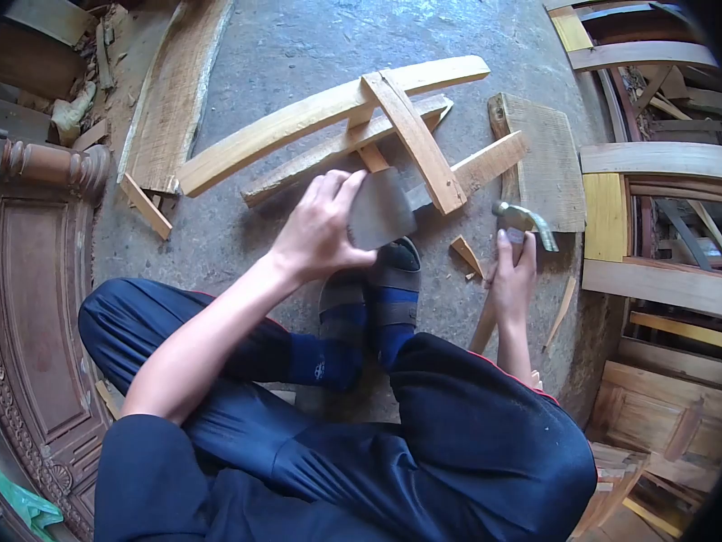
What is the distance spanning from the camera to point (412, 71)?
1.050 ft

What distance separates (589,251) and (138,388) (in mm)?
1028

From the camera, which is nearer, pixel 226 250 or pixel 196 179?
pixel 196 179

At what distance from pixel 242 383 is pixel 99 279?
0.517 meters

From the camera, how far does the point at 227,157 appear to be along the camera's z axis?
28.5 cm

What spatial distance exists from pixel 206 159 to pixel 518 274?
430 mm

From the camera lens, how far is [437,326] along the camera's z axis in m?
0.602

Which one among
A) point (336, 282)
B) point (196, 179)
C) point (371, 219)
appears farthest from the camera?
point (336, 282)

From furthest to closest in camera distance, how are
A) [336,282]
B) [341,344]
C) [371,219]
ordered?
1. [336,282]
2. [341,344]
3. [371,219]

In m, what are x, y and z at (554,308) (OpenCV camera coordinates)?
(0.558, 0.105, 0.655)

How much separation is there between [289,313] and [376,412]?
0.298 meters

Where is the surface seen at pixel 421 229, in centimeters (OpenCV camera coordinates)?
(13.0, -8.8, 57.8)

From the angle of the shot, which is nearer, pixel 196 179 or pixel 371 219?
pixel 196 179

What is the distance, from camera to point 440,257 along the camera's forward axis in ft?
1.925

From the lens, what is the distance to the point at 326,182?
30.9 centimetres

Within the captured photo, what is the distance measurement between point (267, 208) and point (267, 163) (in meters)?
0.100

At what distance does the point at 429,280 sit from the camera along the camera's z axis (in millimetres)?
588

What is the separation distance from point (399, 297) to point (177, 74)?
742mm

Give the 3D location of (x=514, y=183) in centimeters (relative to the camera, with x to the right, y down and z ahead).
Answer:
(35.9, -20.1, 55.3)

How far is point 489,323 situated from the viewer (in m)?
0.412

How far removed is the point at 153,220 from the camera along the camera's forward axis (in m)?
0.476

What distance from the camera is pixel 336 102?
0.305 meters

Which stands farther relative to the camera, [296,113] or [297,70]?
[297,70]
